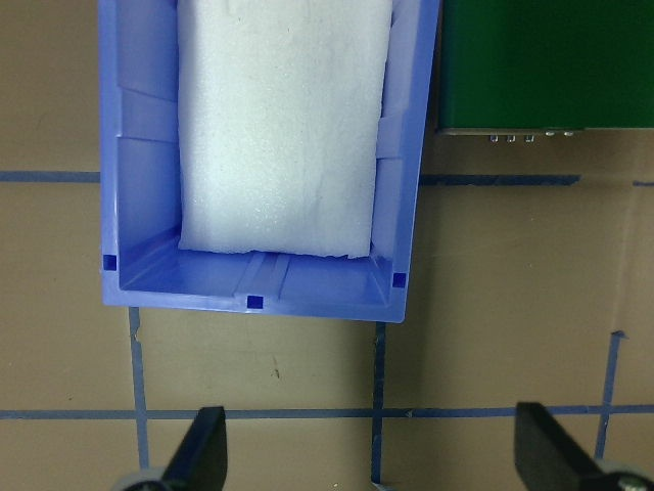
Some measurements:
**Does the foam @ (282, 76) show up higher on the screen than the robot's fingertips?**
Yes

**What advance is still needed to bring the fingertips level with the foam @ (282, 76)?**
Approximately 23.9 cm

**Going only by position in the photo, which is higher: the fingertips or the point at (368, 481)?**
The fingertips

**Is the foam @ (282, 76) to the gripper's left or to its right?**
Left

